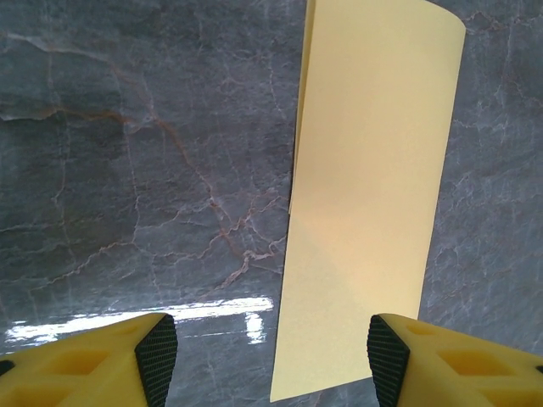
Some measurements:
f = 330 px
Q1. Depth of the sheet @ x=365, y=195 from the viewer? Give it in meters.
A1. Roughly 0.166m

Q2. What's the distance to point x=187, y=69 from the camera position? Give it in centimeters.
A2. Roughly 11.3cm

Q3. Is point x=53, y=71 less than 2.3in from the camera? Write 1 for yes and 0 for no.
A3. 0

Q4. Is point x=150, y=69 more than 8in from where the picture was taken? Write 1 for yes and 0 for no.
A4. 0

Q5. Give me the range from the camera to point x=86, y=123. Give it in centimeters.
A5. Roughly 10.2cm

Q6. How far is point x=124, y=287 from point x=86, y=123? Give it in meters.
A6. Roughly 0.057m

